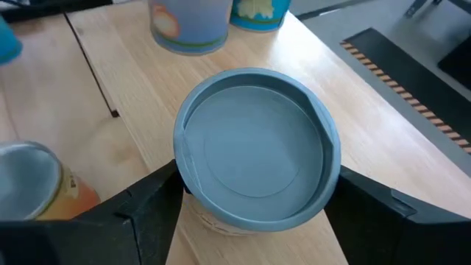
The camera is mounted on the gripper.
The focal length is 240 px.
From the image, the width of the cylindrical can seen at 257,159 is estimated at 6.2 centimetres.
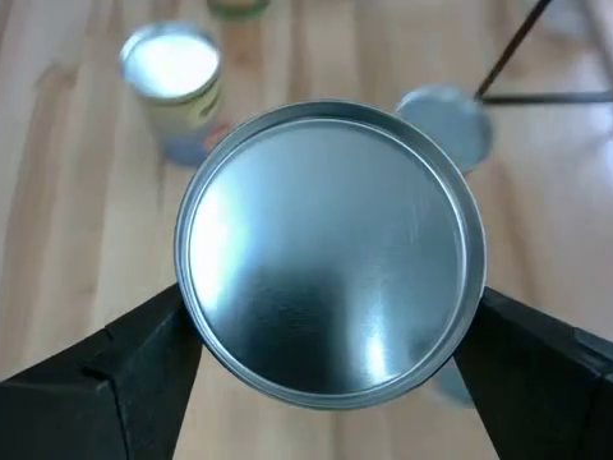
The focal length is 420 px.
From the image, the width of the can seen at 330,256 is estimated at 6.5 centimetres.
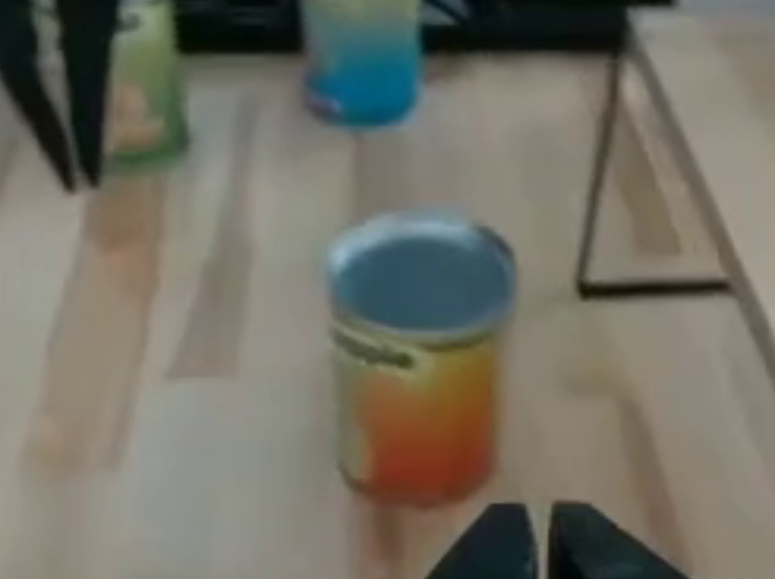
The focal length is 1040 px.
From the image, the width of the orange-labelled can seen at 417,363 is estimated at 5.9 centimetres.
